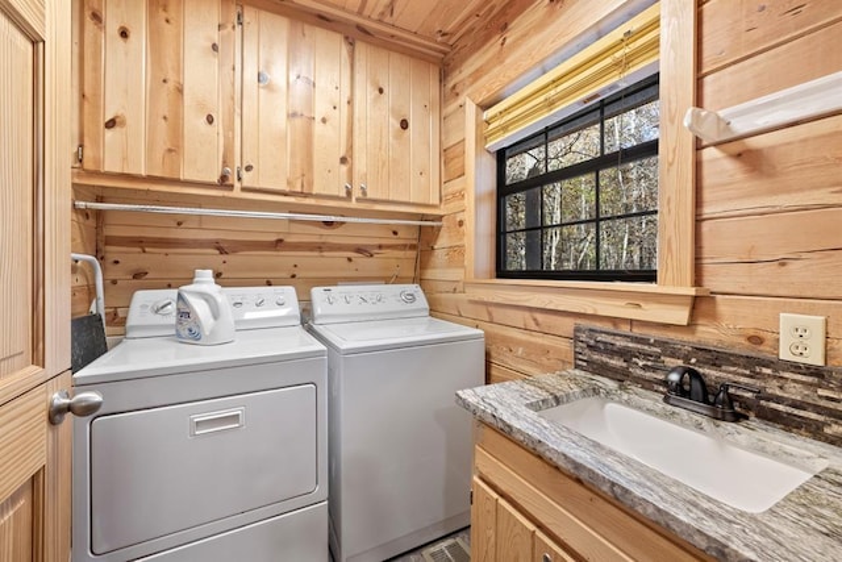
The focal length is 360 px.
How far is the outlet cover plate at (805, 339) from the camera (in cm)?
83.8
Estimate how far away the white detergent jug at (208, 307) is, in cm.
147.7
